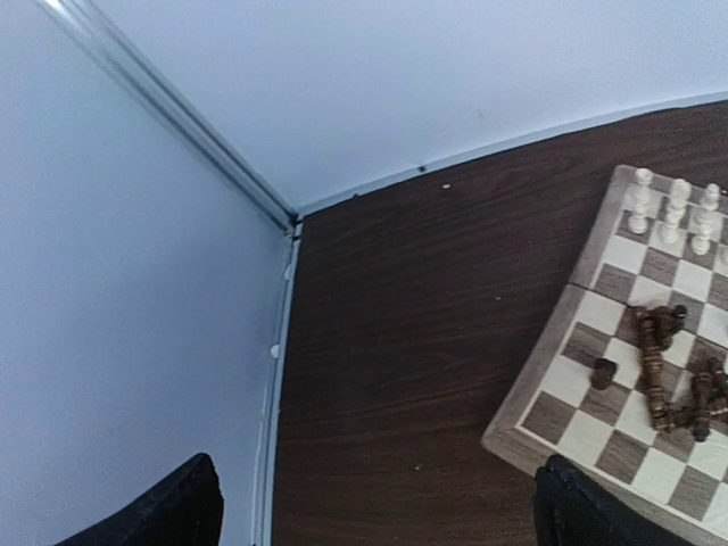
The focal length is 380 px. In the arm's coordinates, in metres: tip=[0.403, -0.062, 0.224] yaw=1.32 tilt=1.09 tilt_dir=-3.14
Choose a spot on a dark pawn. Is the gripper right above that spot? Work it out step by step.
Dark pawn: at (605, 369)
Going straight down, the gripper lands at: (498, 498)
Offset right in the image ≈ 0.087 m
Offset up in the image ≈ 0.066 m
Image right, in the arm's axes = (cos(yaw), sin(yaw)) = (cos(1.32), sin(1.32)) = (0.248, 0.969)
Image up, in the arm's axes = (-sin(yaw), cos(yaw)) = (-0.969, 0.248)
Move = offset right × image right + offset up × image up = 0.087 × (0.248, 0.969) + 0.066 × (-0.969, 0.248) = (-0.042, 0.101) m
Target = tip + move = (0.403, -0.062) + (-0.042, 0.101) = (0.361, 0.039) m
Distance to move = √((-0.042)² + 0.101²) = 0.109 m
Lined up (within 0.02 m)? 0.109 ≥ 0.02, so no
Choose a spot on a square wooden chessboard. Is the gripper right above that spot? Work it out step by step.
Square wooden chessboard: at (668, 477)
Going straight down, the gripper lands at: (498, 498)
Offset right in the image ≈ 0.123 m
Offset up in the image ≈ -0.010 m, after correcting for the viewing angle (in raw pixels, the point is above the landing spot)
Image right, in the arm's axes = (cos(yaw), sin(yaw)) = (cos(1.32), sin(1.32)) = (0.248, 0.969)
Image up, in the arm's axes = (-sin(yaw), cos(yaw)) = (-0.969, 0.248)
Move = offset right × image right + offset up × image up = 0.123 × (0.248, 0.969) + (-0.010) × (-0.969, 0.248) = (0.040, 0.117) m
Target = tip + move = (0.403, -0.062) + (0.040, 0.117) = (0.443, 0.055) m
Distance to move = √(0.040² + 0.117²) = 0.124 m
Lined up (within 0.02 m)? 0.124 ≥ 0.02, so no
